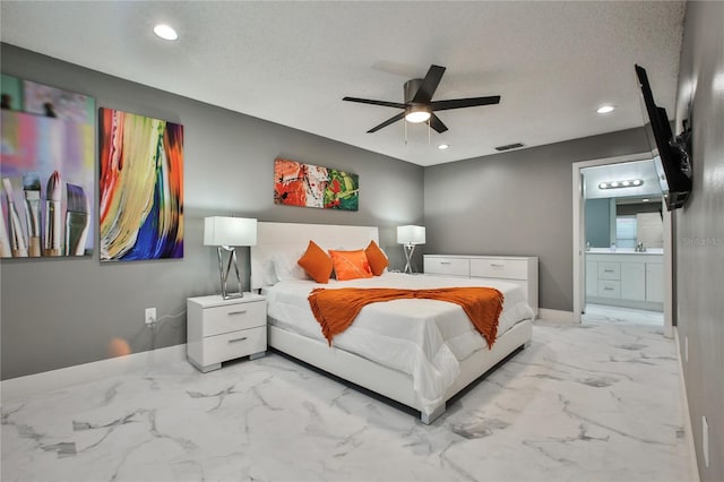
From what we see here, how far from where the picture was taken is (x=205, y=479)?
5.20ft

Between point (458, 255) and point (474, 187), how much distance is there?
3.76 feet

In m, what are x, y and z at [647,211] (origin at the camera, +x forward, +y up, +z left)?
(6.13, 0.55, -5.21)

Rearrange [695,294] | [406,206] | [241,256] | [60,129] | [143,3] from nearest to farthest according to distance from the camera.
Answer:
[695,294]
[143,3]
[60,129]
[241,256]
[406,206]

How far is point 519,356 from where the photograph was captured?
126 inches

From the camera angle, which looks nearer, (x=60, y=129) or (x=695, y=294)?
(x=695, y=294)

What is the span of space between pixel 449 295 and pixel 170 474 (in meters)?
2.04

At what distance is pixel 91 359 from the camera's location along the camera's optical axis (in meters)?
2.71

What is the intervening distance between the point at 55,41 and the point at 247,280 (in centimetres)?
241

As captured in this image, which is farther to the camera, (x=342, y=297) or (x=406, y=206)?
(x=406, y=206)

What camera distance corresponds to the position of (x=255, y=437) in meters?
1.92

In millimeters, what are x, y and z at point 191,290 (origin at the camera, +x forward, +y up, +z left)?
(3266, -478, 1655)

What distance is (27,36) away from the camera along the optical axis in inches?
90.4

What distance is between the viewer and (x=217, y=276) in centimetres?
344

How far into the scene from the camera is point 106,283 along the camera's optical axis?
279 cm

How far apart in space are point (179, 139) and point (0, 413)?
239 centimetres

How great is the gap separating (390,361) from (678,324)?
3.12 meters

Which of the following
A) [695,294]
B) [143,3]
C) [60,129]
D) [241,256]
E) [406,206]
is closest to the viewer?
[695,294]

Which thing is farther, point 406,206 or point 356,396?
point 406,206

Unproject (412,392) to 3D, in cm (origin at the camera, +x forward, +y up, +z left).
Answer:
(211, -95, -32)

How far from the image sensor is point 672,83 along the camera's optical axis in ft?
9.48

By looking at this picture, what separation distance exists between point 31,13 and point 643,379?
197 inches

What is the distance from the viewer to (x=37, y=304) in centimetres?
249
